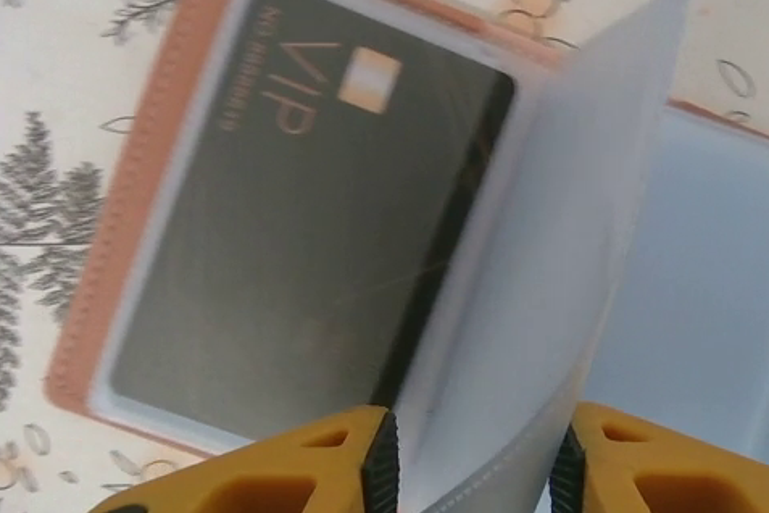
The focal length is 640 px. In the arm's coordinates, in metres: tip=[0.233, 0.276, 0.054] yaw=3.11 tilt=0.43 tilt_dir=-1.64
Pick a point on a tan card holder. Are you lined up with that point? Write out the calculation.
Tan card holder: at (128, 254)
Going straight down, the gripper lands at: (471, 382)
Gap right in the picture ≈ -0.068 m
Gap up in the picture ≈ 0.024 m
Picture right, in the arm's axes = (cos(yaw), sin(yaw)) = (cos(3.11), sin(3.11)) = (-1.000, 0.032)
Picture up, in the arm's axes = (-sin(yaw), cos(yaw)) = (-0.032, -1.000)
Move = gap right × picture right + gap up × picture up = -0.068 × (-1.000, 0.032) + 0.024 × (-0.032, -1.000) = (0.067, -0.026) m
Goal = tip + move = (0.233, 0.276) + (0.067, -0.026) = (0.300, 0.250) m
Length of the move = √(0.067² + (-0.026)²) = 0.072 m
Lined up (within 0.02 m)? 0.072 ≥ 0.02, so no
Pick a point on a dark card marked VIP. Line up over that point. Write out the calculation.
Dark card marked VIP: at (302, 231)
Going straight down, the gripper lands at: (471, 382)
Gap right in the picture ≈ -0.033 m
Gap up in the picture ≈ 0.029 m
Picture right, in the arm's axes = (cos(yaw), sin(yaw)) = (cos(3.11), sin(3.11)) = (-1.000, 0.032)
Picture up, in the arm's axes = (-sin(yaw), cos(yaw)) = (-0.032, -1.000)
Move = gap right × picture right + gap up × picture up = -0.033 × (-1.000, 0.032) + 0.029 × (-0.032, -1.000) = (0.032, -0.030) m
Goal = tip + move = (0.233, 0.276) + (0.032, -0.030) = (0.265, 0.246) m
Length of the move = √(0.032² + (-0.030)²) = 0.044 m
Already lined up (within 0.02 m)? 0.044 ≥ 0.02, so no
